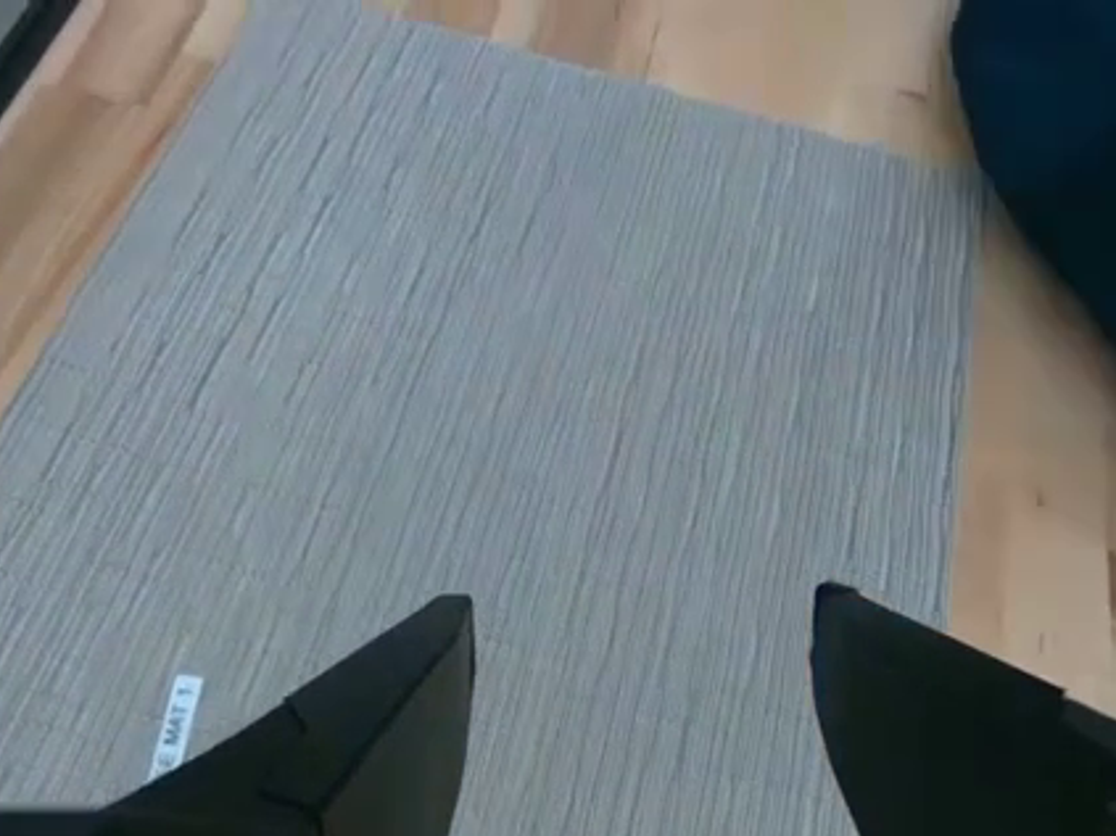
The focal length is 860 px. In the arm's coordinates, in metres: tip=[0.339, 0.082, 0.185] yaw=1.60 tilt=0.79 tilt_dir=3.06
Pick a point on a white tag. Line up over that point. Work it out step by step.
White tag: pixel (186, 689)
Spot straight below the gripper: (522, 774)
Error right in the picture ~ -0.114 m
Error up in the picture ~ 0.025 m
Picture right, in the arm's axes = (cos(yaw), sin(yaw)) = (cos(1.60), sin(1.60)) = (-0.029, 1.000)
Picture up, in the arm's axes = (-sin(yaw), cos(yaw)) = (-1.000, -0.029)
Move = error right * picture right + error up * picture up = -0.114 * (-0.029, 1.000) + 0.025 * (-1.000, -0.029) = (-0.022, -0.115) m
Target = tip + move = (0.339, 0.082) + (-0.022, -0.115) = (0.317, -0.033) m
Distance to move = sqrt((-0.022)**2 + (-0.115)**2) = 0.117 m
Lined up to begin with (within 0.02 m)? 0.117 >= 0.02, so no
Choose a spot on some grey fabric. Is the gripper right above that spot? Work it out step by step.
Grey fabric: pixel (513, 338)
Spot straight below the gripper: (522, 774)
Error right in the picture ~ -0.007 m
Error up in the picture ~ 0.170 m
Picture right, in the arm's axes = (cos(yaw), sin(yaw)) = (cos(1.60), sin(1.60)) = (-0.029, 1.000)
Picture up, in the arm's axes = (-sin(yaw), cos(yaw)) = (-1.000, -0.029)
Move = error right * picture right + error up * picture up = -0.007 * (-0.029, 1.000) + 0.170 * (-1.000, -0.029) = (-0.170, -0.012) m
Target = tip + move = (0.339, 0.082) + (-0.170, -0.012) = (0.169, 0.070) m
Distance to move = sqrt((-0.170)**2 + (-0.012)**2) = 0.170 m
Lined up (within 0.02 m)? 0.170 >= 0.02, so no
